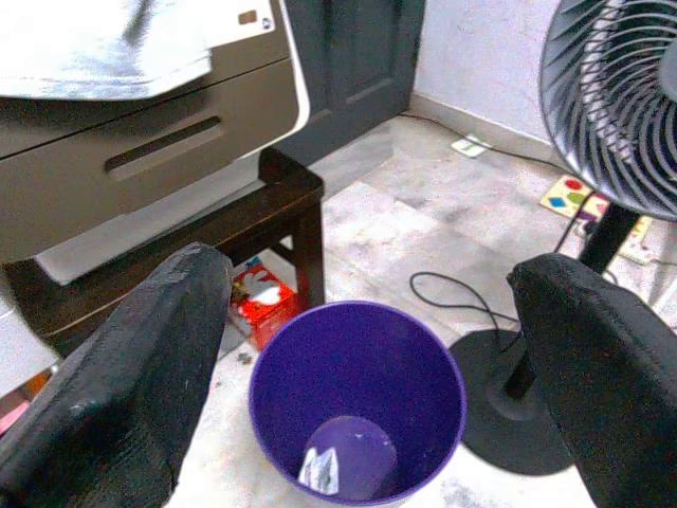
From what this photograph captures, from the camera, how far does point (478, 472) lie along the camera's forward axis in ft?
2.54

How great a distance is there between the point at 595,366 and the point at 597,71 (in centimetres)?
41.5

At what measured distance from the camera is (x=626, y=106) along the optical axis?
0.38 meters

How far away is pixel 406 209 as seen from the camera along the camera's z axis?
1264 mm

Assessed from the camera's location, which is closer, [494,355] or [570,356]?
[570,356]

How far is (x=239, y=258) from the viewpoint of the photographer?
2.021 feet

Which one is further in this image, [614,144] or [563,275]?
[614,144]

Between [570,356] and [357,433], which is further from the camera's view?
[357,433]

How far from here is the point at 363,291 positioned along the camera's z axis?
1056 mm

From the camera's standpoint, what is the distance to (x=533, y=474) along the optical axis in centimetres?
76.3

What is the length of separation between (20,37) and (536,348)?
385mm

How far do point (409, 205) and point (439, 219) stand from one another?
97 millimetres

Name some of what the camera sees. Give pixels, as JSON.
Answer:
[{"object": "purple bin", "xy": [359, 399]}]

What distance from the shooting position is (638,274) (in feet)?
3.56

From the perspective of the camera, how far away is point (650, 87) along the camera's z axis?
36.3cm

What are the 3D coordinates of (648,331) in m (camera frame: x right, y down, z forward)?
(0.048, 0.013, 0.067)

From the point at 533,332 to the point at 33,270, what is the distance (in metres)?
0.60

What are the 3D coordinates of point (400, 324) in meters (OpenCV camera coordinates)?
(0.091, 0.112, 0.647)
